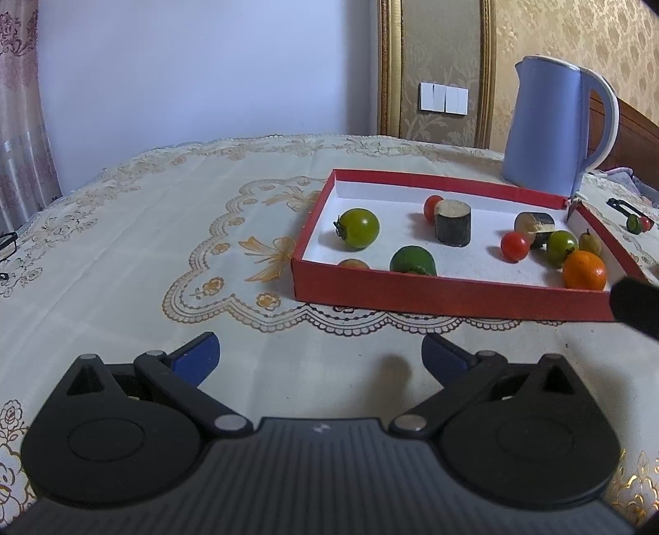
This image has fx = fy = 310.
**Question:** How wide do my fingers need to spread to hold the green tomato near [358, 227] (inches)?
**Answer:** 1.3 in

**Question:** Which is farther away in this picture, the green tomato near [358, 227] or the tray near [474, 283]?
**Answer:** the green tomato

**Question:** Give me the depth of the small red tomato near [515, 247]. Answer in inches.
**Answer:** 8.9 in

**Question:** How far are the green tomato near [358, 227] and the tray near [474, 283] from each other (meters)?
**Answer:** 0.103 m

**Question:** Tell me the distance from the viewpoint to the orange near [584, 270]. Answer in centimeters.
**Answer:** 17.9 cm

